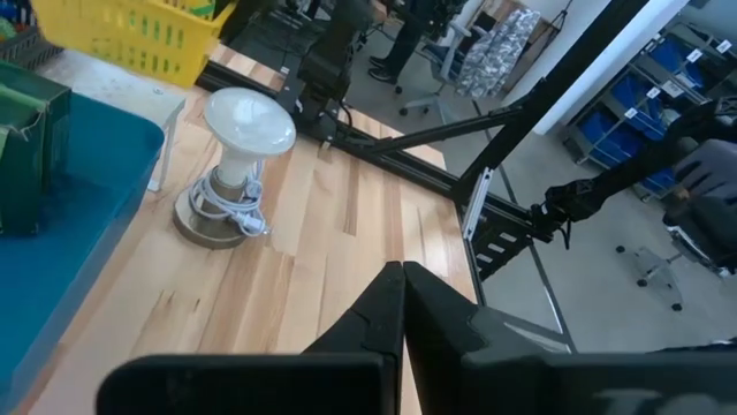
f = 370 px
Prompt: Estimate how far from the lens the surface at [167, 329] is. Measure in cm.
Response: 37.0 cm

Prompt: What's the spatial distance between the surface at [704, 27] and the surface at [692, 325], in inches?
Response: 129.3 in

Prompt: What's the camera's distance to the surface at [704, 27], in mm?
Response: 4078 mm

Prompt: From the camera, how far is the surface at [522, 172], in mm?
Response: 3513 mm

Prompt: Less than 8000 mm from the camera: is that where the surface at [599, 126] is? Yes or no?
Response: yes

